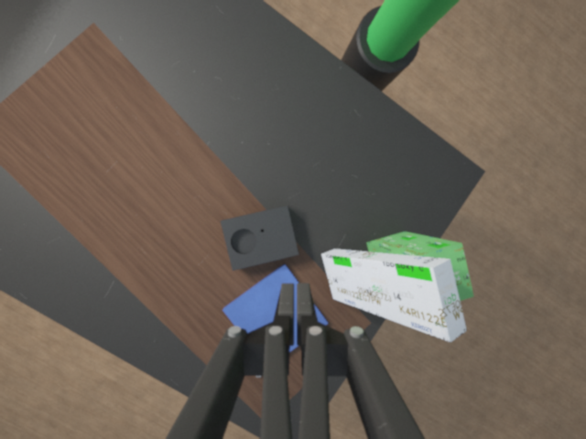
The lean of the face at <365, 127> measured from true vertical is 90°.
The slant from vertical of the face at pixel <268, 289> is 90°.
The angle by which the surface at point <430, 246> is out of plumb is 0°.
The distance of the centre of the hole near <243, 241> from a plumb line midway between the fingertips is 45 mm.
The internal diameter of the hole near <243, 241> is 34 mm.
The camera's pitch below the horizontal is 84°.
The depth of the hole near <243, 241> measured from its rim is 10 mm.
